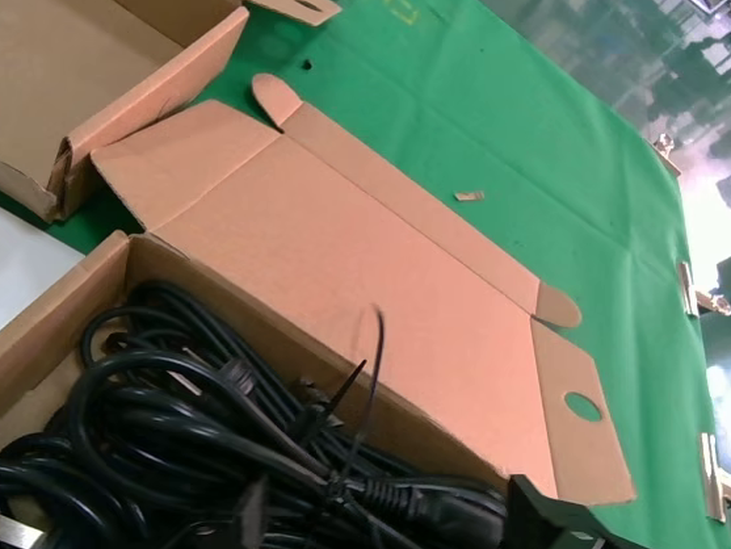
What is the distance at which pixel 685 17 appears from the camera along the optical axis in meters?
4.764

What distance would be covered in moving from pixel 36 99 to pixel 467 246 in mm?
298

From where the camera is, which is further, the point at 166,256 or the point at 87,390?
the point at 166,256

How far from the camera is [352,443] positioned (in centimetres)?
23.2

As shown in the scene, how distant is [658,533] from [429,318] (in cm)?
23.7

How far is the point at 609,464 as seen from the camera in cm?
28.9

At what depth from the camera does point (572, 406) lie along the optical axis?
1.065 ft

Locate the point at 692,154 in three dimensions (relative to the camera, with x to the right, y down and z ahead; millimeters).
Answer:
(2085, -766, 3290)

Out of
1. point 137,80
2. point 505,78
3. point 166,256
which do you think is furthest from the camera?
point 505,78

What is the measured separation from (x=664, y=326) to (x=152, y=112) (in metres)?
0.486

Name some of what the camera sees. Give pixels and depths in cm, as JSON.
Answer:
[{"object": "moulded plug", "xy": [462, 510], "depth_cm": 21.5}]

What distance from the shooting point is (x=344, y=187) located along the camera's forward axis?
366 mm

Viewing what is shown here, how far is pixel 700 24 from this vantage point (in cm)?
492.5

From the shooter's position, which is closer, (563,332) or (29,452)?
(29,452)

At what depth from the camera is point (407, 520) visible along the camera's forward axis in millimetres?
206

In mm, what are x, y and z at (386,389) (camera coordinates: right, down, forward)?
(10, 54, 239)

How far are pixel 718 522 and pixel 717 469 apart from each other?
0.152ft

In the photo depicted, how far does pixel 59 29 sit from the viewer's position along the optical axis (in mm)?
314
